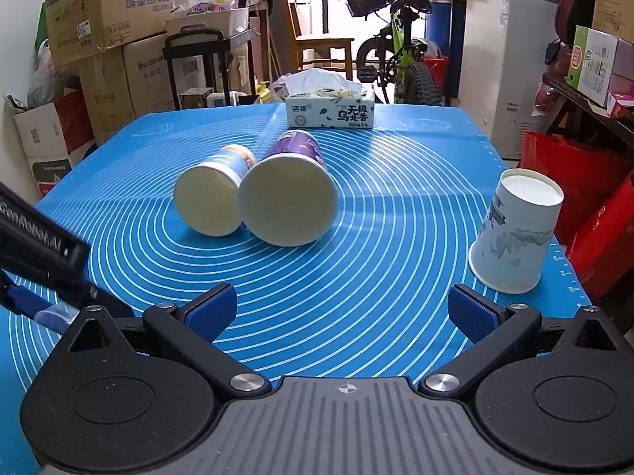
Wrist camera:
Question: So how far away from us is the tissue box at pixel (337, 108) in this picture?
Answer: Approx. 46.6 centimeters.

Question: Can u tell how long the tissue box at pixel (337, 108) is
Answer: Approx. 13.1 centimeters.

